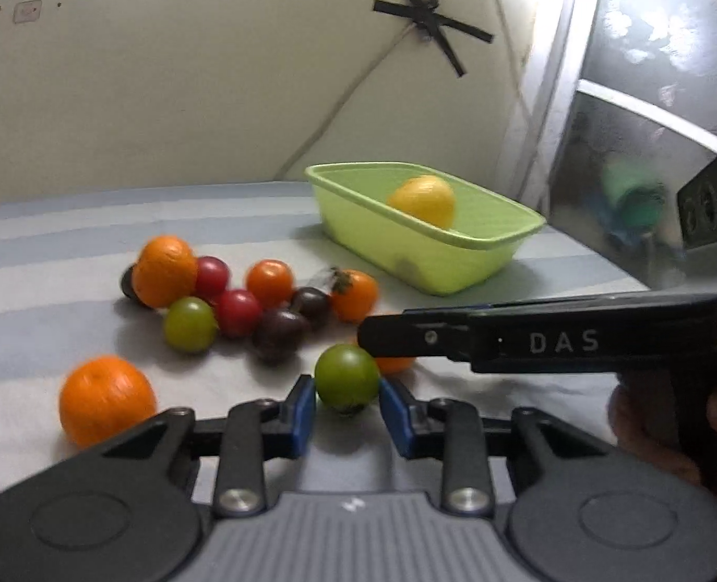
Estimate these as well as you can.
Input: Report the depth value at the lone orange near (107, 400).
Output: Roughly 11.1 centimeters
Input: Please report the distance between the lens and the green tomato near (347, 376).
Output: Roughly 14.5 centimeters
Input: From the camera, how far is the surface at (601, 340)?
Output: Roughly 10.3 centimeters
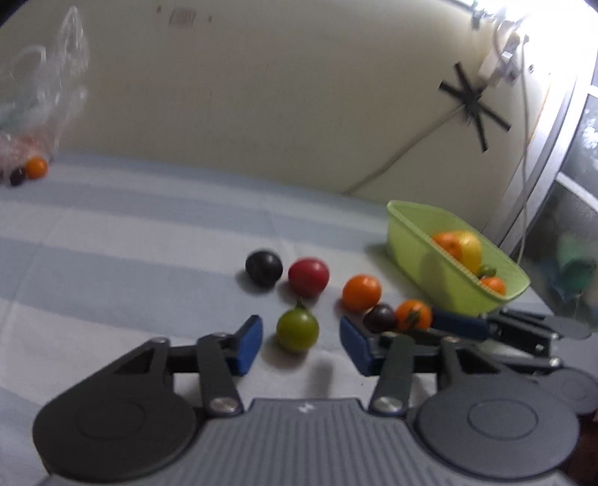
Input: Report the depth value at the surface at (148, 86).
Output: Roughly 27.8 centimeters
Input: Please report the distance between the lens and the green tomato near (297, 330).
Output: Roughly 15.2 centimeters
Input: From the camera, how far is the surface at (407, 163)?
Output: Roughly 45.3 centimeters
